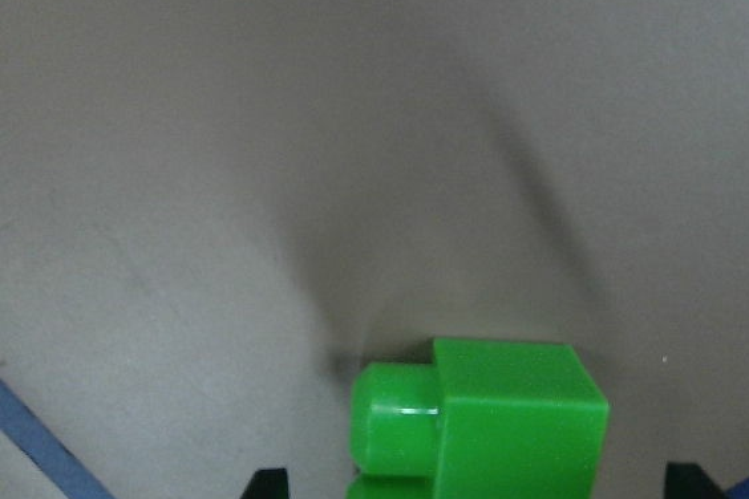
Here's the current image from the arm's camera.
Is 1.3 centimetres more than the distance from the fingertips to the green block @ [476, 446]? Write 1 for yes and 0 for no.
0
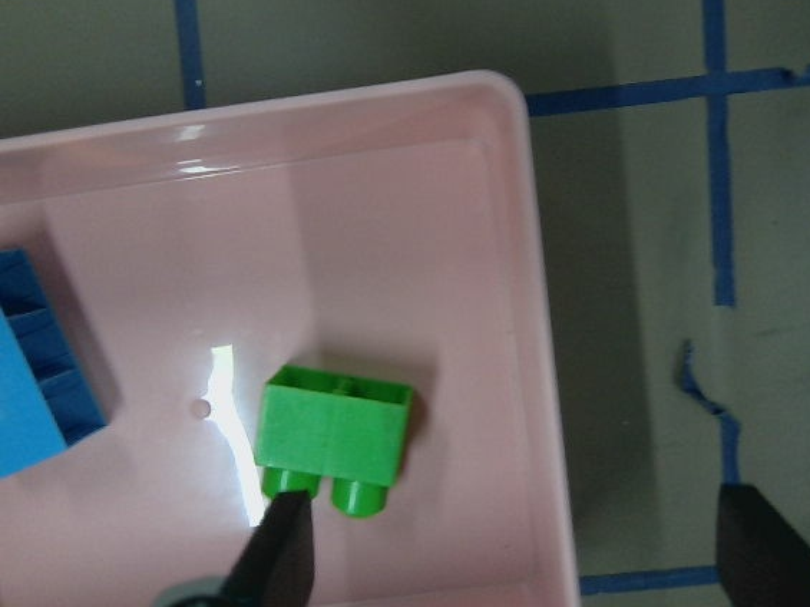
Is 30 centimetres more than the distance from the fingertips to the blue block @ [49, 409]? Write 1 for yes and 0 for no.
1
